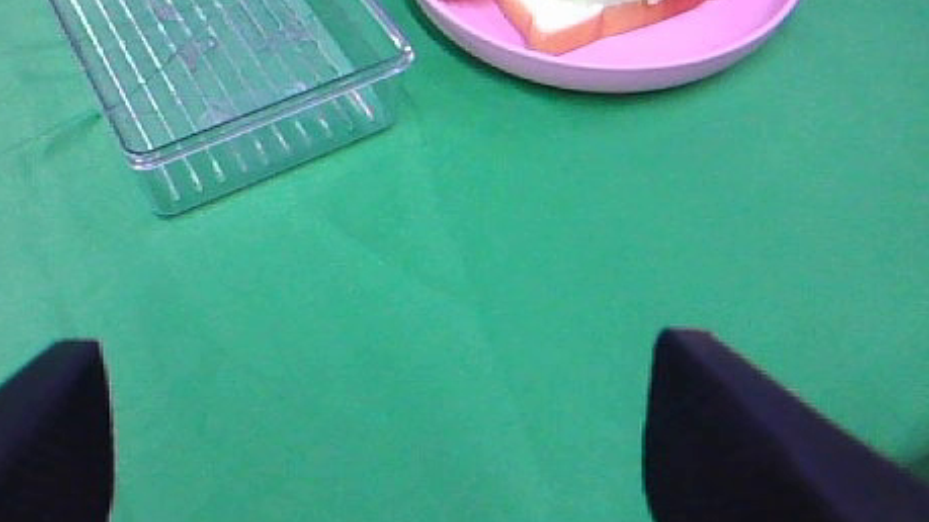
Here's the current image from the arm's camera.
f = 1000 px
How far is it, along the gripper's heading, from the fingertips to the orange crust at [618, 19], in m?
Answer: 0.386 meters ahead.
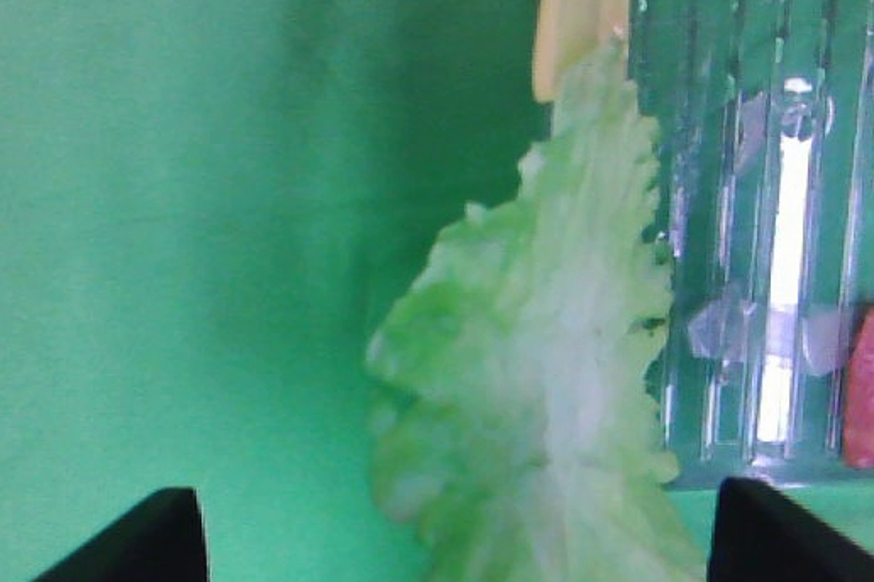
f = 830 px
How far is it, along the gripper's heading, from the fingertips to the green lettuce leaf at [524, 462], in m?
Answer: 0.013 meters ahead.
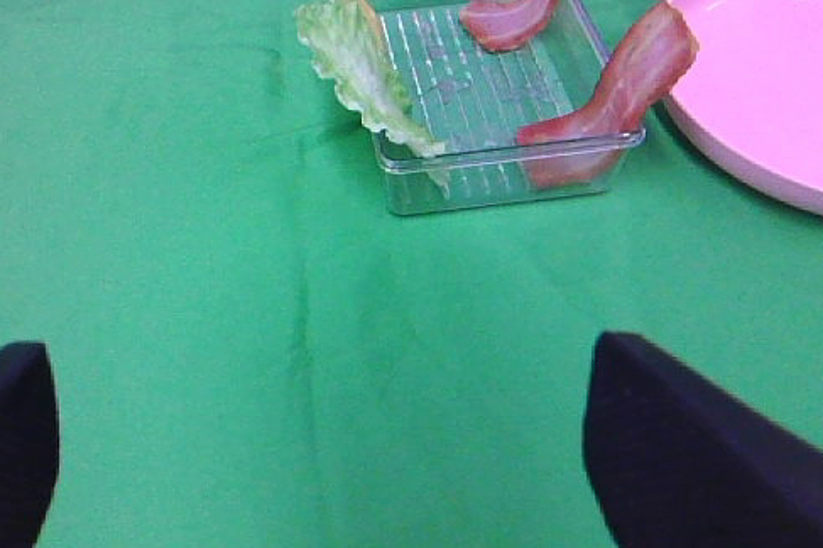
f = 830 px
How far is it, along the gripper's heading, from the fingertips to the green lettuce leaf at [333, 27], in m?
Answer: 0.327 meters ahead.
